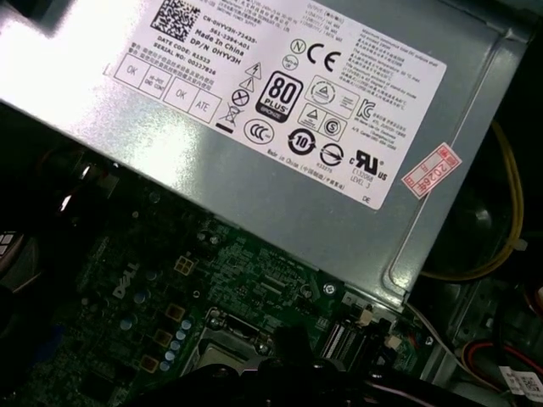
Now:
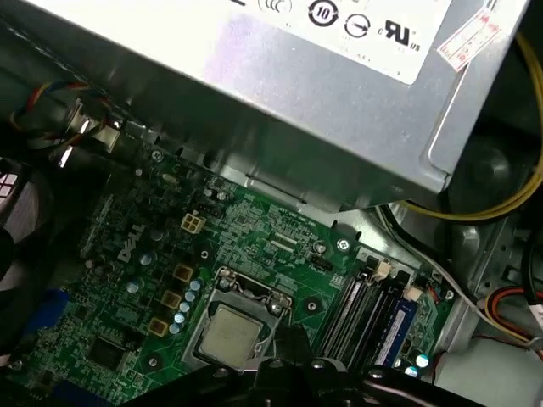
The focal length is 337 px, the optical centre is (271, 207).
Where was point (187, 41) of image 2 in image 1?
[180, 162]
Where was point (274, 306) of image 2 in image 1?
[261, 346]
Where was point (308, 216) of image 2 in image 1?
[297, 260]
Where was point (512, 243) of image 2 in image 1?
[490, 292]
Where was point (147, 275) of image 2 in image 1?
[140, 312]
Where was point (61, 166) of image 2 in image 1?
[61, 210]
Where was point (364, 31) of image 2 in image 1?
[337, 160]
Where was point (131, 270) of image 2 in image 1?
[124, 307]
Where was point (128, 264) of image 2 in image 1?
[122, 300]
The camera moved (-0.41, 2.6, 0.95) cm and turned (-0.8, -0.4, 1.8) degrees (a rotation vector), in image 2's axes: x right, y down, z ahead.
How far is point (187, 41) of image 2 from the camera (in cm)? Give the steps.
Match in image 1: (180, 162)
Lens distortion: small
With the camera's turn undone = (180, 162) rotated by (0.8, 0.4, -1.8) degrees = (181, 160)
Disparity in y = 160 − 41 = 119 px
Pixels from centre = 160 − 207 = -47 px
Depth = (focal length × move down − pixels from centre × move ahead) / disparity = (337 × 2.6 − (-47) × 0.95) / 119 = (876.2 − (-44.65)) / 119 = 920.85 / 119 = 7.7 cm
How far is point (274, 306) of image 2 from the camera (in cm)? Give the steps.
Match in image 1: (261, 346)
Lens distortion: small
With the camera's turn undone = (261, 346) rotated by (0.8, 0.4, -1.8) degrees = (268, 341)
Disparity in y = 341 − 306 = 35 px
Pixels from centre = 341 − 207 = 134 px
Depth = (focal length × move down − pixels from centre × move ahead) / disparity = (337 × 2.6 − 134 × 0.95) / 35 = (876.2 − 127.3) / 35 = 748.9 / 35 = 21.4 cm
